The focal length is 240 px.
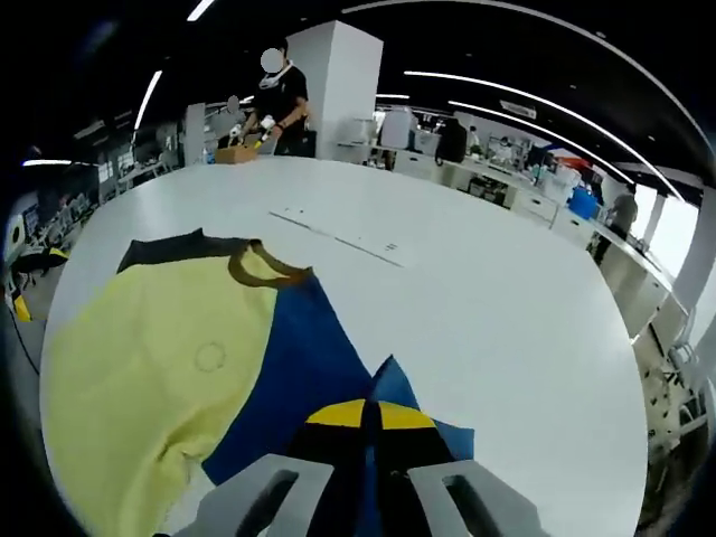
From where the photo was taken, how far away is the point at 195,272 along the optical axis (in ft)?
0.816

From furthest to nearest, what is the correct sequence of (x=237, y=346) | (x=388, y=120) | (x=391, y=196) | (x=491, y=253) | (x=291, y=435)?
(x=388, y=120), (x=391, y=196), (x=491, y=253), (x=237, y=346), (x=291, y=435)

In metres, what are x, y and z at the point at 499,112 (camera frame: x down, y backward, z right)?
(-4.249, -3.790, 3.164)

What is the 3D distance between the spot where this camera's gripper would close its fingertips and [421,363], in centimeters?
7.5

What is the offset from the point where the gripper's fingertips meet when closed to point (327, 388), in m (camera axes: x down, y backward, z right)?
(0.017, -0.034, -0.040)

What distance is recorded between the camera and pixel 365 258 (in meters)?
0.314

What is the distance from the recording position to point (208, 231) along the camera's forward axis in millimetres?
350

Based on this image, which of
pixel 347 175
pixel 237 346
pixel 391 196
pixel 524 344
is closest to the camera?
pixel 237 346

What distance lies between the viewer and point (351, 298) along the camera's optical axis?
0.251 metres

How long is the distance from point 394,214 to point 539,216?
1.785 m

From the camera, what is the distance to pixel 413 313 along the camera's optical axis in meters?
0.241

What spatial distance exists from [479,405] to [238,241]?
36.8cm

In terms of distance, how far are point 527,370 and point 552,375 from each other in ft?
0.118

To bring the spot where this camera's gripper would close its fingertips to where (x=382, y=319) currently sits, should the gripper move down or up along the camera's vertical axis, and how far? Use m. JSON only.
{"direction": "up", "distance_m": 0.027}

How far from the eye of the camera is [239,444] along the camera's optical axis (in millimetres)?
114

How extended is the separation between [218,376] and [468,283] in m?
0.297

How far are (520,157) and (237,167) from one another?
5687 mm

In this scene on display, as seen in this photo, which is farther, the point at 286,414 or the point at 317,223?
the point at 317,223

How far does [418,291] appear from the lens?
0.886 feet

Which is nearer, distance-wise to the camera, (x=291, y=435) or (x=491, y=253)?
(x=291, y=435)

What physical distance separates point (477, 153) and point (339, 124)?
3.390 m

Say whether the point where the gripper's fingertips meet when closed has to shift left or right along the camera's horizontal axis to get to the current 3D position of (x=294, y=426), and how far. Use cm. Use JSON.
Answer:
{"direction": "left", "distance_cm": 5.9}

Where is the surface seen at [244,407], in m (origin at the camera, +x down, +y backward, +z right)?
(0.083, -0.137, -0.086)

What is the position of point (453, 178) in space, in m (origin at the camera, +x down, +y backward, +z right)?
(-1.282, -2.373, 0.994)

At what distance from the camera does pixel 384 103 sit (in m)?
4.688

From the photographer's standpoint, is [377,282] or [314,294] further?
[377,282]

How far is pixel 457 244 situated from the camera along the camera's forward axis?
383 millimetres
